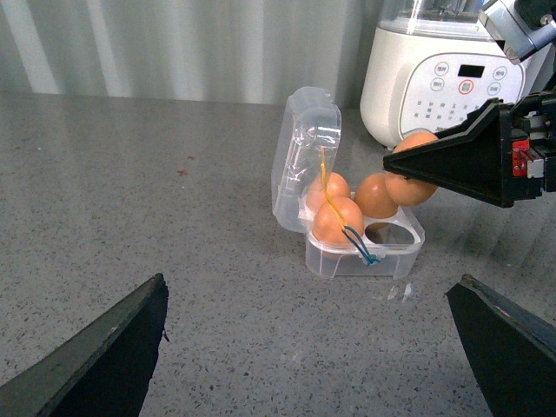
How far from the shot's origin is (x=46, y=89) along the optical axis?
733 millimetres

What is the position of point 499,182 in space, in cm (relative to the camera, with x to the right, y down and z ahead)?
(13.8, -1.9, 21.4)

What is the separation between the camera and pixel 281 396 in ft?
0.667

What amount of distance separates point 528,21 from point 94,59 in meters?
0.738

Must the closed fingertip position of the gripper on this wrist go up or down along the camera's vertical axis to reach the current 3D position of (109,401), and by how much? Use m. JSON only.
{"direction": "down", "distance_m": 0.018}

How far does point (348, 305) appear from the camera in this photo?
26.7 cm

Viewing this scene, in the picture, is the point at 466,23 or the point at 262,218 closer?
the point at 262,218

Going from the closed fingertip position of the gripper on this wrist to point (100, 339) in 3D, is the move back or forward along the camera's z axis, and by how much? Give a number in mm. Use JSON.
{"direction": "back", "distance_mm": 30}

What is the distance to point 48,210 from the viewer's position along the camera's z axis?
361 mm

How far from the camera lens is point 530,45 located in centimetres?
21.5

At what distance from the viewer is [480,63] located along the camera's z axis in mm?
425

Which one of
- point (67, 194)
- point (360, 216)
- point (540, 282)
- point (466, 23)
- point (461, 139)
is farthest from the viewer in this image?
point (466, 23)

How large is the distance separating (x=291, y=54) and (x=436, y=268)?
0.539m

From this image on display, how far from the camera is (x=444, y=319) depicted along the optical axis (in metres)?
0.260

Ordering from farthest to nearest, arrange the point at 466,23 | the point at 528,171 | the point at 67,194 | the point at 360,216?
the point at 466,23, the point at 67,194, the point at 360,216, the point at 528,171

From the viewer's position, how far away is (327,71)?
0.701 meters

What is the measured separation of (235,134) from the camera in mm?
592

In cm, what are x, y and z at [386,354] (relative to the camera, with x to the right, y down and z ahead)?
(7.3, 9.4, 23.2)

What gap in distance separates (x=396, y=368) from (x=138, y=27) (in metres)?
0.720

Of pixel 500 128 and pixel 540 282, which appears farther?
pixel 540 282

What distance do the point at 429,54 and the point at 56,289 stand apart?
0.474 meters

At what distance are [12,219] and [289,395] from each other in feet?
1.059

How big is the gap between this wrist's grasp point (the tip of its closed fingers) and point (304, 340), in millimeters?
151

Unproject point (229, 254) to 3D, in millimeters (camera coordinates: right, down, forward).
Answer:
(-43, 36, 313)

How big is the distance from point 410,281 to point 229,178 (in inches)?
9.91

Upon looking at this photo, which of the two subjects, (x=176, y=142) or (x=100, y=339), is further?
(x=176, y=142)

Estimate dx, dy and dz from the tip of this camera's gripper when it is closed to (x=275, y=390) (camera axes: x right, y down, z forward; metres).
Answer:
(-0.010, 0.084, 0.104)
